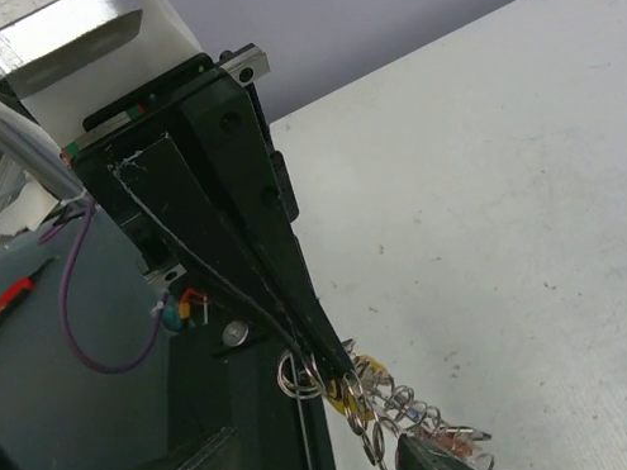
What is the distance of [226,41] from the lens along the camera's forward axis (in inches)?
27.17

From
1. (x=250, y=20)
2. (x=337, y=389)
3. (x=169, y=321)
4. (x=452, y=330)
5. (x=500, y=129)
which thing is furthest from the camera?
(x=250, y=20)

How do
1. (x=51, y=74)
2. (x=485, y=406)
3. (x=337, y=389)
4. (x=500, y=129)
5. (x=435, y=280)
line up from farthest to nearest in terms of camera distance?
(x=500, y=129) → (x=435, y=280) → (x=485, y=406) → (x=337, y=389) → (x=51, y=74)

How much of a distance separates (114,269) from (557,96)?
56.4 cm

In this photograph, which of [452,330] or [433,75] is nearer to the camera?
[452,330]

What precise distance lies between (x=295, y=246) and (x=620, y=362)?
287 mm

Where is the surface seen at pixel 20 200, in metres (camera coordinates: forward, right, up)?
(0.875, -0.516, 0.061)

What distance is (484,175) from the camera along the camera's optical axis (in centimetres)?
48.7

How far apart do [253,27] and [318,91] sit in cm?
14.5

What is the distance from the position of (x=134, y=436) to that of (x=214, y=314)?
0.136m

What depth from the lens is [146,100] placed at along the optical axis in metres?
0.160

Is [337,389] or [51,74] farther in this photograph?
[337,389]

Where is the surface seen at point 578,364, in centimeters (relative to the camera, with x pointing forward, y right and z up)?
(35.8, 19.0, -9.3)

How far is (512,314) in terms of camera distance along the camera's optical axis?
1.310 feet

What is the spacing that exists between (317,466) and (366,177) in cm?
29.8

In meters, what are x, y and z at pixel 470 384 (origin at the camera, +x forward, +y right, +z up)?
(0.384, 0.120, -0.114)

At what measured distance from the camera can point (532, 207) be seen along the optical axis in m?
0.444

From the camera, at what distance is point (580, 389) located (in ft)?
1.144

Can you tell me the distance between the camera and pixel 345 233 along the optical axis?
0.524 m

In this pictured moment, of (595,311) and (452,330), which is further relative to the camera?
(452,330)

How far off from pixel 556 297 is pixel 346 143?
1.004 ft

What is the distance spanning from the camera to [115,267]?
2.142 ft

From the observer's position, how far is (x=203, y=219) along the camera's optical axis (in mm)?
170
